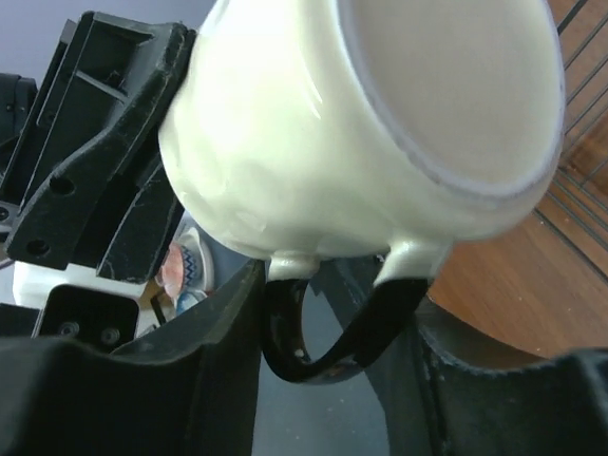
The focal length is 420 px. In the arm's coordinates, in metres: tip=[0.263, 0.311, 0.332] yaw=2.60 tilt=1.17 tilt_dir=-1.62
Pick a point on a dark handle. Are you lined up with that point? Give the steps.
Dark handle: pixel (320, 369)
Where the gripper would land if lowered straight down: (597, 246)
Error right in the image ≈ 0.035 m, ignoring height (the point only appears left of the landing spot because of the viewpoint)
Error up in the image ≈ -0.025 m
Image right, in the arm's axes = (cos(yaw), sin(yaw)) = (cos(2.60), sin(2.60)) = (-0.857, 0.516)
Image up, in the arm's axes = (-sin(yaw), cos(yaw)) = (-0.516, -0.857)
Move = error right · image right + error up · image up = 0.035 · (-0.857, 0.516) + (-0.025) · (-0.516, -0.857) = (-0.017, 0.039) m
Goal = tip + move = (0.263, 0.311) + (-0.017, 0.039) = (0.246, 0.350) m
Length of the move = √((-0.017)² + 0.039²) = 0.043 m
Lined up (within 0.02 m)? 0.043 ≥ 0.02, so no
